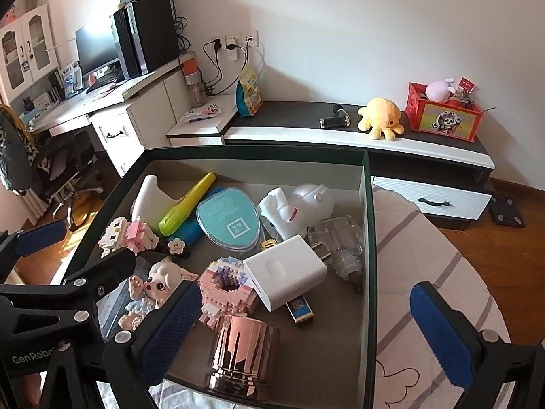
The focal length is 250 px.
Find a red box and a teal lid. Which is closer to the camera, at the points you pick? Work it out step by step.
Red box: pixel (426, 116), depth ≈ 88.8 cm
Teal lid: pixel (226, 216), depth ≈ 21.3 cm
Compare the depths: 21.3 < 88.8
Closer: teal lid
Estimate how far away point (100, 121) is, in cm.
74.4
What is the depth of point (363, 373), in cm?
11.9
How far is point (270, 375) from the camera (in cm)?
13.4
